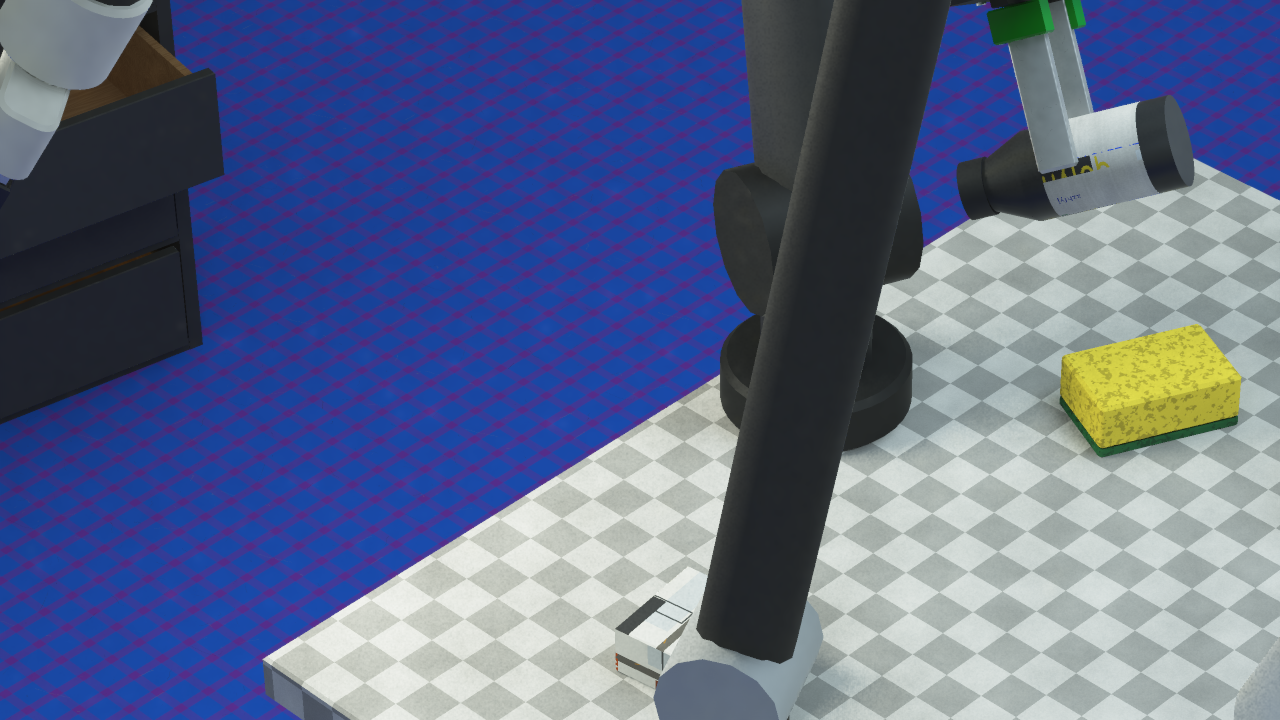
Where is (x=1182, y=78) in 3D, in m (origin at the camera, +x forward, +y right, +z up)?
(4.420, 0.557, 0.289)

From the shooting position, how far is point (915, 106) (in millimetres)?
1981

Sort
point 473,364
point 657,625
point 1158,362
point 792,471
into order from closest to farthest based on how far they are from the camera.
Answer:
point 792,471
point 657,625
point 1158,362
point 473,364

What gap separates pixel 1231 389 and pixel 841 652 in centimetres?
31.3

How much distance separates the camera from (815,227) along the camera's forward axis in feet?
6.638

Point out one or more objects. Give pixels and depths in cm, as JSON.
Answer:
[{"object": "bottle", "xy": [1101, 174], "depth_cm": 212.7}]

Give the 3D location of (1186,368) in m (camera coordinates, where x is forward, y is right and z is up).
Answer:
(2.551, 0.324, -0.005)

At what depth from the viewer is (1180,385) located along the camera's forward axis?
8.324 ft

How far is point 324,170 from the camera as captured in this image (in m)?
4.311

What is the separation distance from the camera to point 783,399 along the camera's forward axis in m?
2.090

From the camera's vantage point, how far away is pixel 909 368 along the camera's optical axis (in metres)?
2.563

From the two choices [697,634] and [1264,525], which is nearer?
[697,634]

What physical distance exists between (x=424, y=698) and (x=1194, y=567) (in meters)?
0.449

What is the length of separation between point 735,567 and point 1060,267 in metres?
0.599

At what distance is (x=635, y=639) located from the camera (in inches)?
93.31

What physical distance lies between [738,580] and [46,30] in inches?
17.34

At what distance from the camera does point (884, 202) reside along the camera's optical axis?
2013mm
